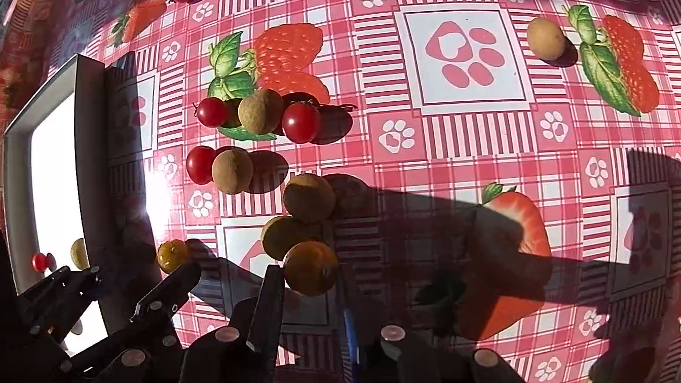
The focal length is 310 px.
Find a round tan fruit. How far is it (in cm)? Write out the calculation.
Location: (232, 171)
Opposite edges: (232, 148), (232, 194)
Apparent size = 194 - 148 = 46 px
True size ~ 2.6 cm
Distance from the camera = focal length * true size / apparent size = 310 * 2.6 / 46 = 17.5 cm
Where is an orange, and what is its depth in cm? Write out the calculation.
Location: (310, 263)
Opposite edges: (307, 241), (315, 295)
Apparent size = sqrt((315 - 307)**2 + (295 - 241)**2) = 55 px
True size ~ 2.1 cm
Distance from the camera = focal length * true size / apparent size = 310 * 2.1 / 55 = 11.8 cm
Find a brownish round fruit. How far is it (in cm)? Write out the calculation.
Location: (263, 107)
Opposite edges: (242, 125), (282, 98)
Apparent size = sqrt((282 - 242)**2 + (125 - 98)**2) = 48 px
True size ~ 2.6 cm
Distance from the camera = focal length * true size / apparent size = 310 * 2.6 / 48 = 16.8 cm
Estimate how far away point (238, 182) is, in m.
0.170
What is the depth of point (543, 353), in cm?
13.1
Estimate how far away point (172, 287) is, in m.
0.164
